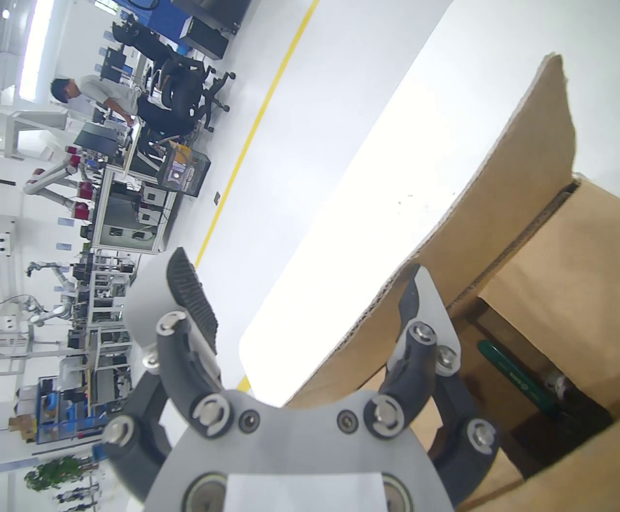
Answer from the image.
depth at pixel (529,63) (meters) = 0.3
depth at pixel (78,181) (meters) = 3.0
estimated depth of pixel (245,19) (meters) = 2.4
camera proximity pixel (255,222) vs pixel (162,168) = pixel (255,222)
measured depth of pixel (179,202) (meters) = 3.1
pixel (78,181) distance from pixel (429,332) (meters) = 4.4
